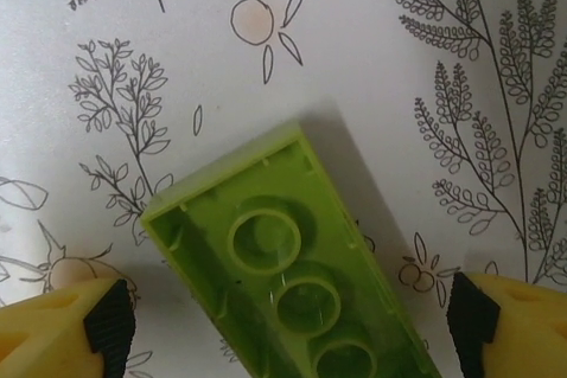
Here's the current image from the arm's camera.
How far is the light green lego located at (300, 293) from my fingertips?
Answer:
It measures 0.4 cm.
